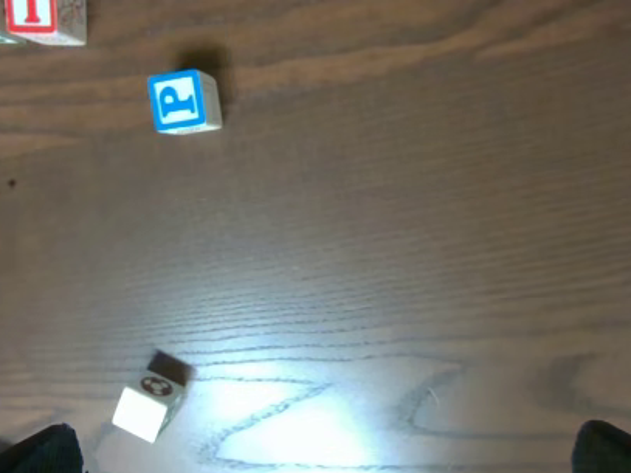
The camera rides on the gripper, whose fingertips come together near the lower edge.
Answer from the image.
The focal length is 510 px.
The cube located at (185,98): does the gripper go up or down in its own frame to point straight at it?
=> Shift up.
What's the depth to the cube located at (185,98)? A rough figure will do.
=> Close to 27 cm.
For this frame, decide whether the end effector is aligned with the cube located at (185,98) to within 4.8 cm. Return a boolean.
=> false
